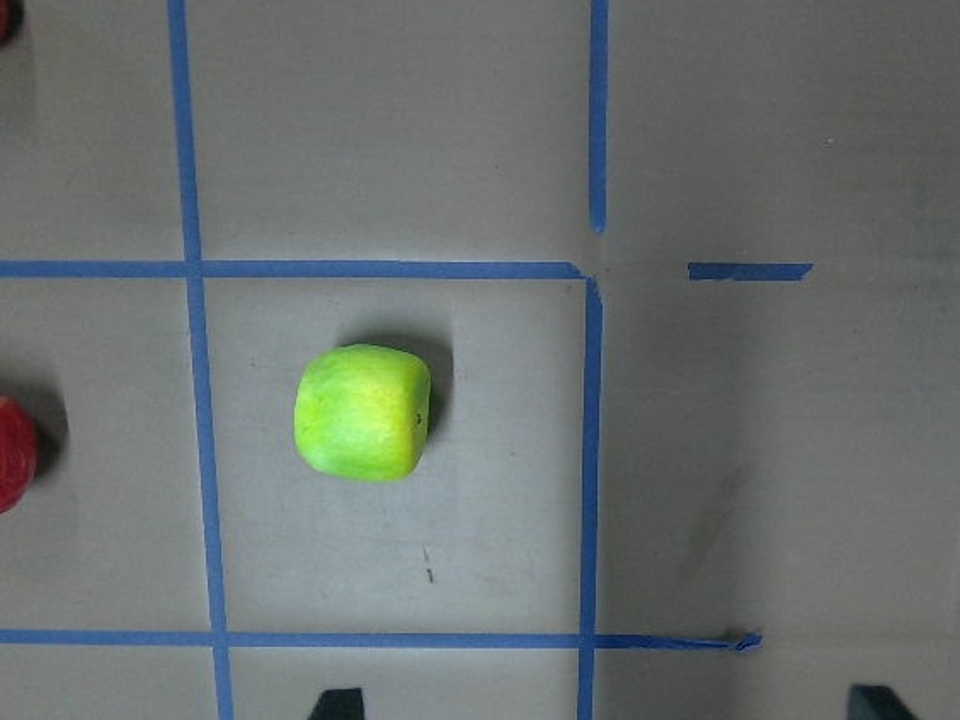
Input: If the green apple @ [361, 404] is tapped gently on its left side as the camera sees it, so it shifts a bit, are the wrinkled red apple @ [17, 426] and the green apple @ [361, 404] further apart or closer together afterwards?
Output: further apart
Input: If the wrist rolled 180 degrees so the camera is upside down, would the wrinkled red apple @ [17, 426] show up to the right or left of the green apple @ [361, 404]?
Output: right
